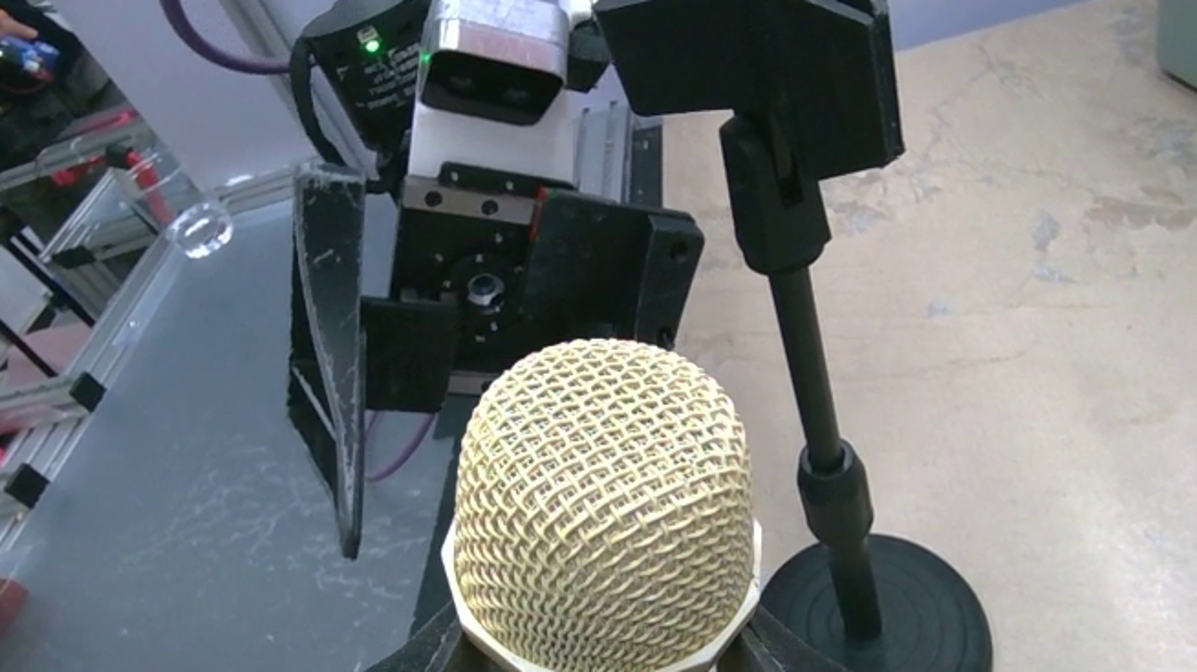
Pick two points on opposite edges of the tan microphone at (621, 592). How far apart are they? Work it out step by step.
Real size ≈ 4.4 cm
Edges: (452, 592), (758, 592)
Size in the image = 758 - 452 = 306 px
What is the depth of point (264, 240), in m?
0.856
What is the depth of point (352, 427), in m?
0.255
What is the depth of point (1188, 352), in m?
0.425
